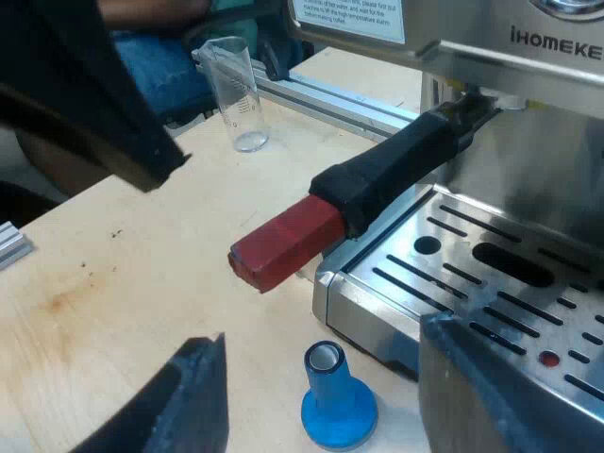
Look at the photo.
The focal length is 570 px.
Work out how far the espresso machine at (529,57) is from the camera's viewpoint. [millimetres] No need to be exact. 213 millimetres.
How far from the camera would you say the wooden table at (142,255) is in millimetres? No need to be exact. About 551 millimetres.
Where in the image do you see the steel drip tray, and how far from the camera (in millimetres)? (491,274), 382 millimetres
Relative to the camera, is the point at (443,258) farther off than the point at (16,213)? Answer yes or no. no
Is it the point at (45,70) or the point at (580,350) that's closer to the camera? It's the point at (45,70).
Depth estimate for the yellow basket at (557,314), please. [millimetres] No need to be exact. No yellow basket in view, so I can't say.
Is the distance from the camera to the point at (63,326) smaller than the distance from the camera to the metal rail at (330,100)? Answer yes or no. yes
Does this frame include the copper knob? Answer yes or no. no
